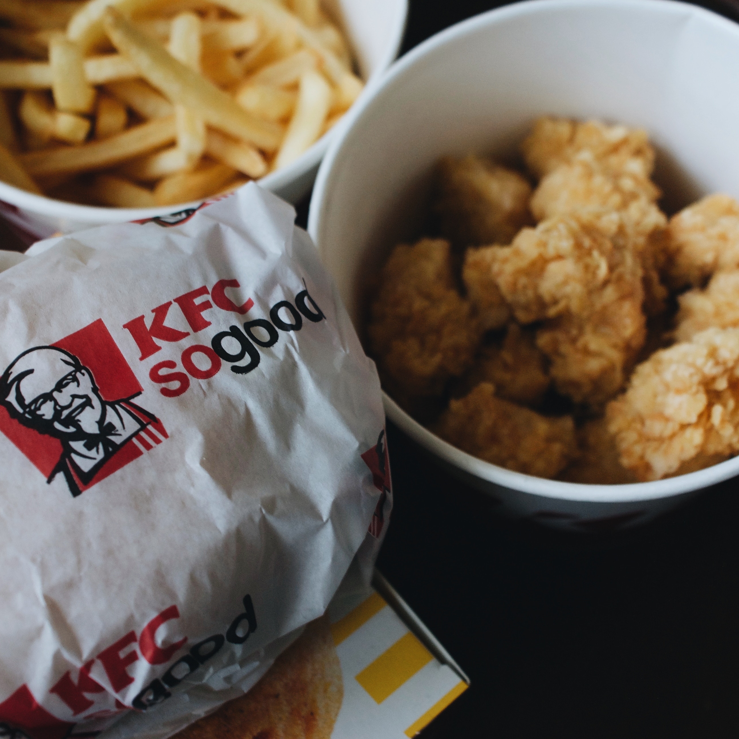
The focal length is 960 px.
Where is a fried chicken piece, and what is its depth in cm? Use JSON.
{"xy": [690, 405], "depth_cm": 21.2}
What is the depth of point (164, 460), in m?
0.16
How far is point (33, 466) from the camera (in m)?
0.15
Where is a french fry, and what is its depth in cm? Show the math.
Position in the image: (188, 85)
Edge pixels: (104, 23), (274, 147)
Span in the image = sqrt((274 - 104)^2 + (147 - 23)^2) = 210 px
True span ≈ 5.6 cm
Depth = focal length * true span / span in the image = 960 * 5.6 / 210 = 25.6 cm
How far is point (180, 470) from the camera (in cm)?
15.6
